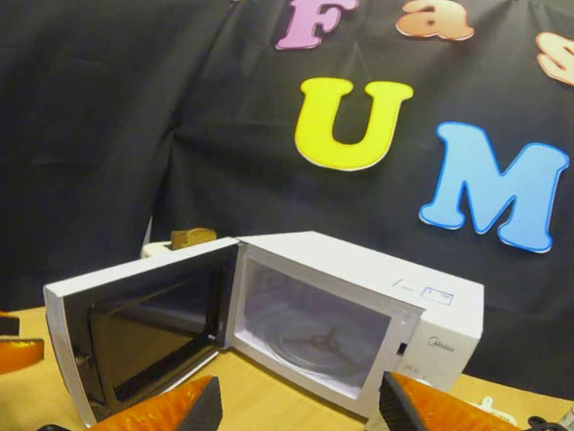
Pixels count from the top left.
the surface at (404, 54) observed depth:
75.5 centimeters.
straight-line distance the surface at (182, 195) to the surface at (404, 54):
89.9 centimeters.
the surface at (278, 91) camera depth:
94.1 centimeters.
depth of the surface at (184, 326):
43.4 centimeters.
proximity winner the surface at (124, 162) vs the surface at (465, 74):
The surface at (465, 74).
